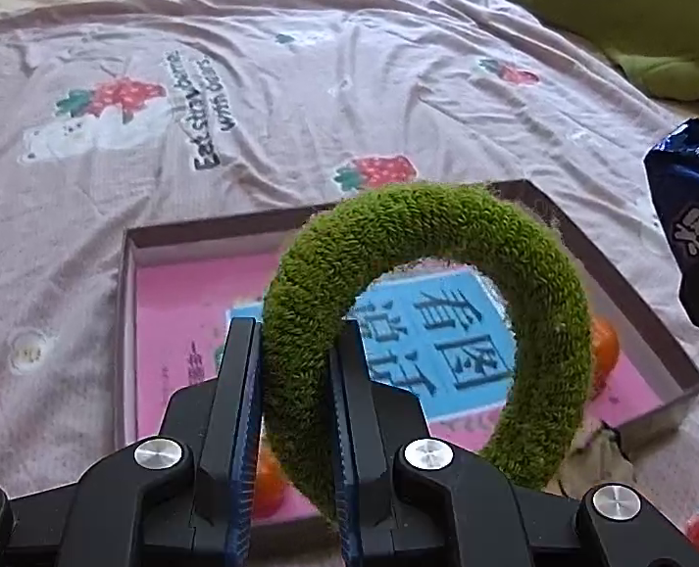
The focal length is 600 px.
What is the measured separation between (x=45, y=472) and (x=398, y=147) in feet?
1.304

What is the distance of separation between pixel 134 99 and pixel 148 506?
57.3 cm

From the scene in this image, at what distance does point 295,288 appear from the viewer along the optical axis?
4.46 inches

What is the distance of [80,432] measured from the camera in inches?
11.50

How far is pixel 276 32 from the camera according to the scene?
723 mm

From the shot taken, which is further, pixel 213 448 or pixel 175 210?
pixel 175 210

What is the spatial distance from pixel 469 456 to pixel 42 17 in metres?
0.912

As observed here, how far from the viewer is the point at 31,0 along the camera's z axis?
889 millimetres

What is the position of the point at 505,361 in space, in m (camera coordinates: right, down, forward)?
(0.091, 0.048, 0.347)

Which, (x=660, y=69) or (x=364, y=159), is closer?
(x=364, y=159)

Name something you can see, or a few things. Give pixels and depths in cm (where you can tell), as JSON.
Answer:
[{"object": "orange fruit", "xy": [605, 347]}, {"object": "green fuzzy ring", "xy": [428, 337]}, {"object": "shallow box", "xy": [654, 342], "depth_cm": 33.3}]

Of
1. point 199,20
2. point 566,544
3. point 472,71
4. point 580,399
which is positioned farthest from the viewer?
point 199,20

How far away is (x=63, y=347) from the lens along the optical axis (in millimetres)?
330

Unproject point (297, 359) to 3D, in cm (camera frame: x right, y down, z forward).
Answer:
(-0.9, 1.4, 11.2)

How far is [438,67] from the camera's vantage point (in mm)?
659

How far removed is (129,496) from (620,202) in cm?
48.7

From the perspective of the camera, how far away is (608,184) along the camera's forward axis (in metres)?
0.499

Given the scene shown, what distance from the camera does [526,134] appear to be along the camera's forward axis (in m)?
0.561
